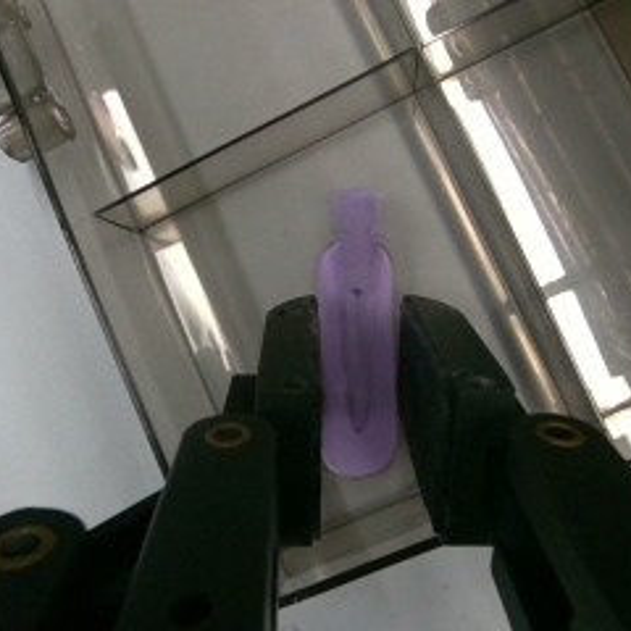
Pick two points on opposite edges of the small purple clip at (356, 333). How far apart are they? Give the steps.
True size: about 1.2 cm
Edge pixels: (322, 334), (396, 333)
Size in the image = sqrt((396 - 322)^2 + (334 - 333)^2) = 74 px
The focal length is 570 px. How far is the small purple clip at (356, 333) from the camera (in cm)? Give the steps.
Depth = focal length * true size / size in the image = 570 * 1.2 / 74 = 9.2 cm
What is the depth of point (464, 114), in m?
0.110
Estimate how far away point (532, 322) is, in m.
0.108
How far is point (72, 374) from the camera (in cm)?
11.9
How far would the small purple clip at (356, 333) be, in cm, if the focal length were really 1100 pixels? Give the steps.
Depth = focal length * true size / size in the image = 1100 * 1.2 / 74 = 17.8 cm
